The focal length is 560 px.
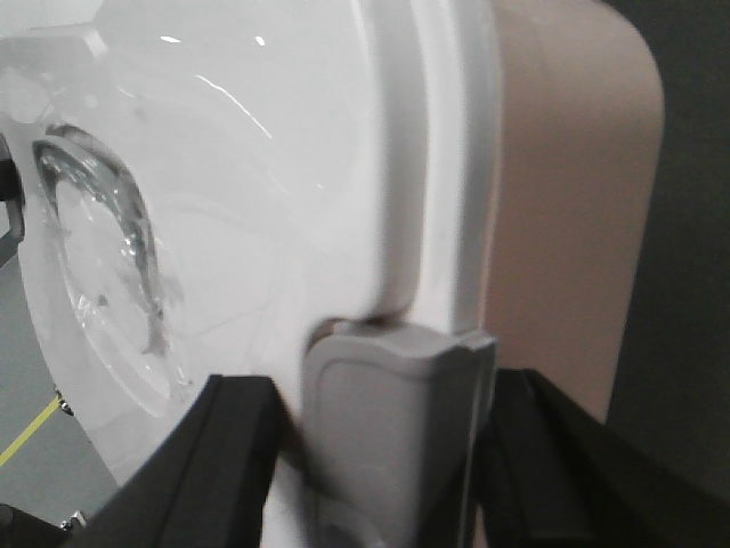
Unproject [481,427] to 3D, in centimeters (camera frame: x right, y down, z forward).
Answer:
(1.9, 2.8, 9.3)

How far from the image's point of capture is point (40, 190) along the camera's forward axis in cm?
21.2

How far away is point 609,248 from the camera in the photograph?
0.11 metres

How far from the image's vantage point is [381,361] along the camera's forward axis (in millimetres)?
85

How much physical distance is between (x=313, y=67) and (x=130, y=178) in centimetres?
7.6

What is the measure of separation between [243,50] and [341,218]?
34 mm

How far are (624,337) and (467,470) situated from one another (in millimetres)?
259

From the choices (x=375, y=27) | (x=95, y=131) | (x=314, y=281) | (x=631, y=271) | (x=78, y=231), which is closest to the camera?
(x=375, y=27)

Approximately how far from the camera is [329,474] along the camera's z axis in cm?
10.1

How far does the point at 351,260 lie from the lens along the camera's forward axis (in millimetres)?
91

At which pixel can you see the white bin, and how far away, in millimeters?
(566, 194), 97 millimeters

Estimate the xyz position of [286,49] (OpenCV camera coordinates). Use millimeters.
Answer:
(-12, -32, 90)

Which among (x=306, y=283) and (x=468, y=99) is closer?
(x=468, y=99)

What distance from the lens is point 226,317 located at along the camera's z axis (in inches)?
4.97

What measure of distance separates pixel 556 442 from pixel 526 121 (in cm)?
4.9

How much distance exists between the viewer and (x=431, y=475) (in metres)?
0.09

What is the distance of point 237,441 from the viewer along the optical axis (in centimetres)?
8.5

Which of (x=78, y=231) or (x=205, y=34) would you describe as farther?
(x=78, y=231)
